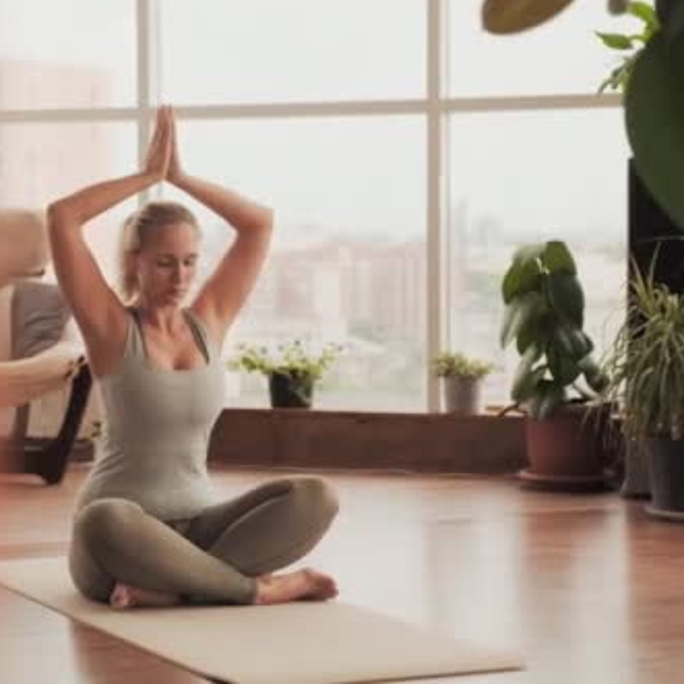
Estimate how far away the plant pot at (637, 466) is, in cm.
669.9
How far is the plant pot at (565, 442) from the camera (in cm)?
693.8
